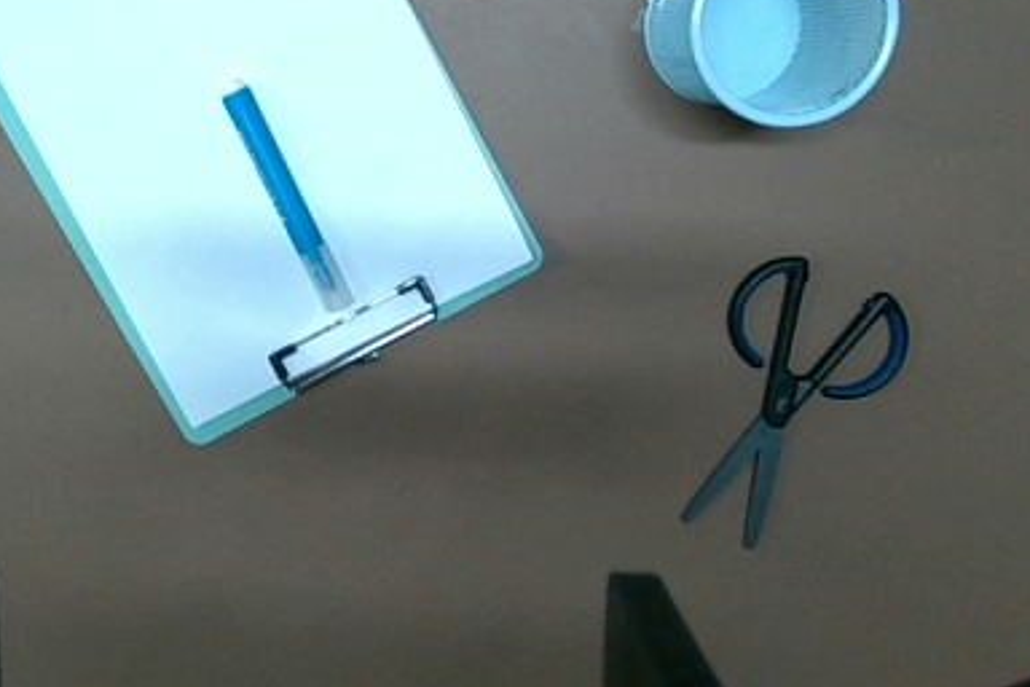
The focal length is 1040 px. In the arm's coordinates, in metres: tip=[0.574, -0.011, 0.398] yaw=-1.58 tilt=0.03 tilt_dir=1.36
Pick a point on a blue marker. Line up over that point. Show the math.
Blue marker: pixel (245, 111)
Where the gripper would land: (376, 252)
Offset right in the image ≈ -0.066 m
Offset up in the image ≈ 0.075 m
Image right, in the arm's axes = (cos(yaw), sin(yaw)) = (cos(-1.58), sin(-1.58)) = (-0.009, -1.000)
Image up, in the arm's axes = (-sin(yaw), cos(yaw)) = (1.000, -0.009)
Move = offset right × image right + offset up × image up = -0.066 × (-0.009, -1.000) + 0.075 × (1.000, -0.009) = (0.076, 0.065) m
Goal = tip + move = (0.574, -0.011) + (0.076, 0.065) = (0.650, 0.054) m
Length of the move = √(0.076² + 0.065²) = 0.100 m
Lined up already (within 0.02 m)? 0.100 ≥ 0.02, so no
